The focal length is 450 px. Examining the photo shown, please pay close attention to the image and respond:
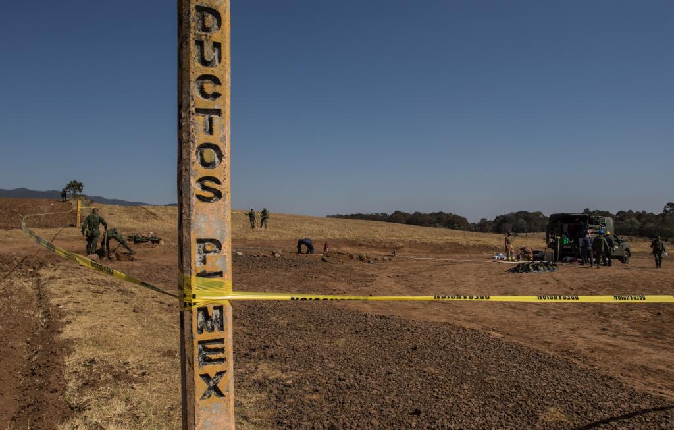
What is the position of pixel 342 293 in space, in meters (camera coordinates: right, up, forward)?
(0.16, -2.31, 13.40)

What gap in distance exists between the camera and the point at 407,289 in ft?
48.3

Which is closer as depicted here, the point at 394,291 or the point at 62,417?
the point at 62,417

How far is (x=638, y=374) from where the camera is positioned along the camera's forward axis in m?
6.54

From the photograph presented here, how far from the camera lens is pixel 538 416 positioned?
485 cm

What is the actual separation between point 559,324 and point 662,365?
2.63 metres

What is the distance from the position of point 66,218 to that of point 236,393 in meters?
31.7

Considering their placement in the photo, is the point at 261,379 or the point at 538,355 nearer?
the point at 261,379

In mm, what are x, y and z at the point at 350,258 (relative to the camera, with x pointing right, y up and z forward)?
(653, -2102, 22000)

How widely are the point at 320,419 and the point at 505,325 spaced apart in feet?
19.9

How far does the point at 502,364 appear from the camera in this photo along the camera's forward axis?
655 cm

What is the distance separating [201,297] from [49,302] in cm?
753

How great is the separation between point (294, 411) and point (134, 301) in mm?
5934

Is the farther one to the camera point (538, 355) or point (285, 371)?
point (538, 355)

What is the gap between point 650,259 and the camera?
27.9 m

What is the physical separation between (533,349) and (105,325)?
695 cm

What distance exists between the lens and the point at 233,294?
2637 millimetres

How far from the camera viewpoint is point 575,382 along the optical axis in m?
5.93

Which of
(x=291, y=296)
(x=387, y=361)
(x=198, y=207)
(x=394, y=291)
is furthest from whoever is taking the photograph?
(x=394, y=291)

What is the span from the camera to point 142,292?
10570mm

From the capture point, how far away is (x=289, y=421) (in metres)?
4.60

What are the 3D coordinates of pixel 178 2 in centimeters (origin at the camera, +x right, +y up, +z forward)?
(-80, 108, 230)

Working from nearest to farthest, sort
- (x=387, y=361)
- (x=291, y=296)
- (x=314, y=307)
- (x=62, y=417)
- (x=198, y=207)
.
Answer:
(x=198, y=207), (x=291, y=296), (x=62, y=417), (x=387, y=361), (x=314, y=307)
